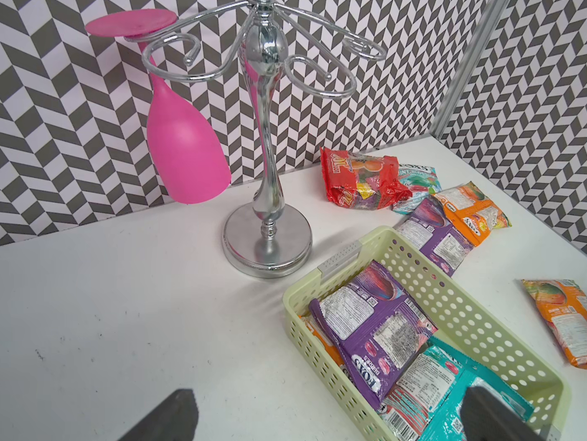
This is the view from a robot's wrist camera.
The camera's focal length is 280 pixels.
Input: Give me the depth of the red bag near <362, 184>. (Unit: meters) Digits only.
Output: 0.534
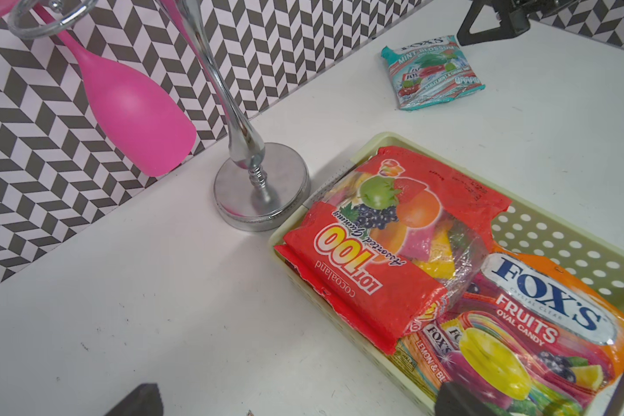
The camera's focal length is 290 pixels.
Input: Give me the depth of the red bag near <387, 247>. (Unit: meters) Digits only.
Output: 0.254
